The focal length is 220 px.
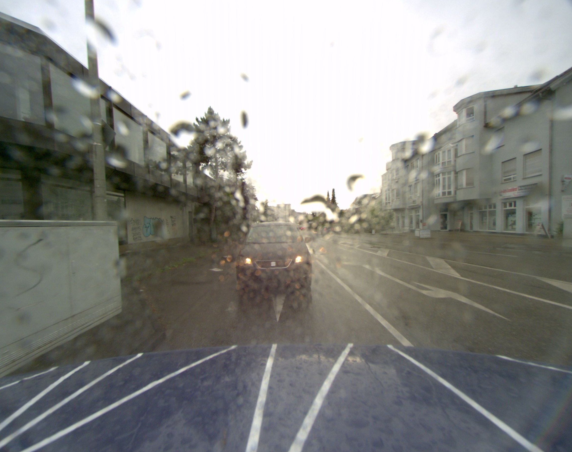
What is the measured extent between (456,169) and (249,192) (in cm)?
2331

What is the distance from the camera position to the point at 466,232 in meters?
23.3

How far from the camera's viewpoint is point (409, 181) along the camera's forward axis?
30.5 m

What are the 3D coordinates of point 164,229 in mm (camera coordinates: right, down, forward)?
(-8769, 279, 15589)

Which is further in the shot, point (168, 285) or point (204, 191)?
point (204, 191)

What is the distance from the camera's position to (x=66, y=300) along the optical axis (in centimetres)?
267

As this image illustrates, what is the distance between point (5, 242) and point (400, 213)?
1501 inches

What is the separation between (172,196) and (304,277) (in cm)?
1324

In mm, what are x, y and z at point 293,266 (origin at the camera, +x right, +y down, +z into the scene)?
(146, 920, 5100)

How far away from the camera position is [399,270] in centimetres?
784

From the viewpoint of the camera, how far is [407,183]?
31303mm

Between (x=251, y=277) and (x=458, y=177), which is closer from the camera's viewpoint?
(x=251, y=277)

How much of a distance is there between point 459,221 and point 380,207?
17.5 meters

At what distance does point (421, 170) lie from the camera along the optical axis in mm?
26812

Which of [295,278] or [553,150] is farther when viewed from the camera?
[553,150]

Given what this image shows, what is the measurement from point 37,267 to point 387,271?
844 centimetres

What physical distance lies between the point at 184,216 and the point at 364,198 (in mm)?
59852

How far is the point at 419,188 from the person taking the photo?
28015mm

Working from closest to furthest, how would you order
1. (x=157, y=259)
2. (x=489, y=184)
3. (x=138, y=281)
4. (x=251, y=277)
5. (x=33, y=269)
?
(x=33, y=269) → (x=251, y=277) → (x=138, y=281) → (x=157, y=259) → (x=489, y=184)

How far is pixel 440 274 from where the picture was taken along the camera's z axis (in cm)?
728

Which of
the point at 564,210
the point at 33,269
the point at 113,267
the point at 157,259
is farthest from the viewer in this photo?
the point at 564,210

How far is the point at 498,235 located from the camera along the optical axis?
1936 centimetres

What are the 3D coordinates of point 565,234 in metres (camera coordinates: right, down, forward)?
(13.15, 0.44, 11.28)
